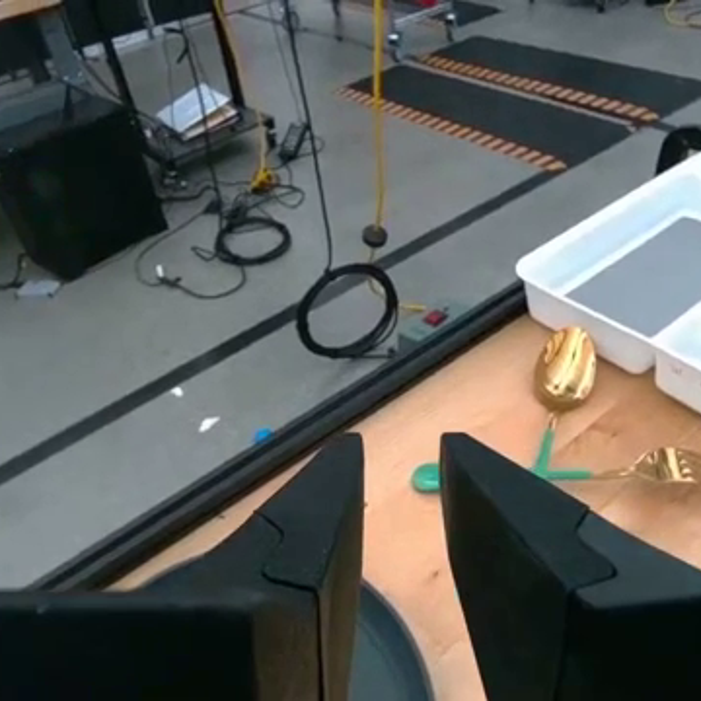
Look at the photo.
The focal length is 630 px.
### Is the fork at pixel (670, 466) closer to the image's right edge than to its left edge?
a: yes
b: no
a: yes

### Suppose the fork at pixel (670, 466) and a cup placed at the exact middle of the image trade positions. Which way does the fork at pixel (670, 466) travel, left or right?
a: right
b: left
b: left

